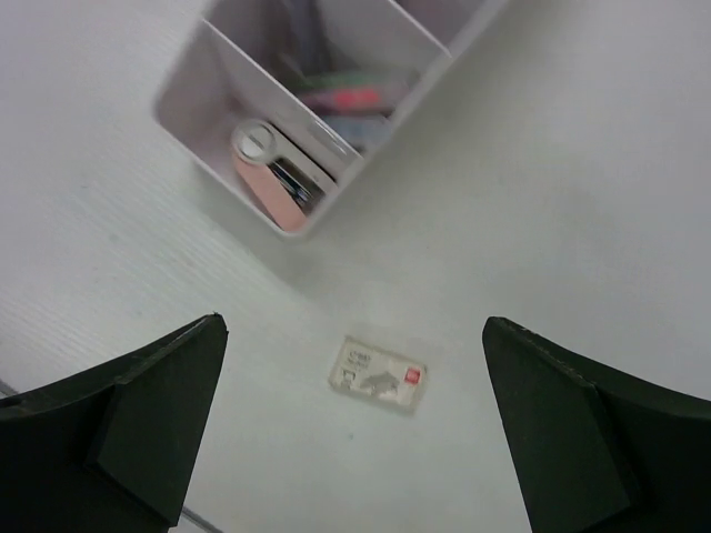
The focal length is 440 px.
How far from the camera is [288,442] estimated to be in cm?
27.3

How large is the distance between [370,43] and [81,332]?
0.232 metres

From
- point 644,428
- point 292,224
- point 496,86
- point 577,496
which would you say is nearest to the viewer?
point 644,428

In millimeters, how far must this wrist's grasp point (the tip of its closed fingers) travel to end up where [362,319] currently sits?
132

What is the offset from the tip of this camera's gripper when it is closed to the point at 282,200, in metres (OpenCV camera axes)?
(-0.040, -0.058, 0.102)

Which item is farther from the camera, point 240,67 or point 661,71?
point 661,71

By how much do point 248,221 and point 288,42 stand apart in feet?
0.368

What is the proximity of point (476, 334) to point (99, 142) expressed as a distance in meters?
0.267

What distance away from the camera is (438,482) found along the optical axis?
282 mm

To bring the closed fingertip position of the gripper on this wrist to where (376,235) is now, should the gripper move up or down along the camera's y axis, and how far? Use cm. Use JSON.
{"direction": "up", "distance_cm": 3.9}

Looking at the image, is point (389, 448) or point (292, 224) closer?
point (292, 224)

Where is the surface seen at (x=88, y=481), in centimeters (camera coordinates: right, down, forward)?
(-4.6, 3.8, 7.6)

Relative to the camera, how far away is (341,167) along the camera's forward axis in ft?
0.716

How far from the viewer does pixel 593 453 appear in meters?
0.080

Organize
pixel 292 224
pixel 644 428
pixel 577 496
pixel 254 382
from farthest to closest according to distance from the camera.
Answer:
pixel 254 382
pixel 292 224
pixel 577 496
pixel 644 428

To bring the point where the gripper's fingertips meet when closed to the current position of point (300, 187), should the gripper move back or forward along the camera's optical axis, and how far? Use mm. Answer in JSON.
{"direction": "forward", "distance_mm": 105}

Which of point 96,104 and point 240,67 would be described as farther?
point 96,104

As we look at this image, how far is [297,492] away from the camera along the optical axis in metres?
0.273

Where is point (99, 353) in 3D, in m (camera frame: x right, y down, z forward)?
(-0.153, 0.054, 0.263)

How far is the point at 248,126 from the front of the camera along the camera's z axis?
0.816 feet

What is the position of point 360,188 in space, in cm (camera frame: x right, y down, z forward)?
(0.6, -4.9, 28.3)

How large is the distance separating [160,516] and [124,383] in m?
0.039

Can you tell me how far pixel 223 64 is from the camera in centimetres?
21.3

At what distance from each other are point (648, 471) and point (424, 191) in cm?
23.6

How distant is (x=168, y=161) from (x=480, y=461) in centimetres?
27.7

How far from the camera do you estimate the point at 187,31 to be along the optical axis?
275mm

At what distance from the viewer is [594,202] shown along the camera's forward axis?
11.79 inches
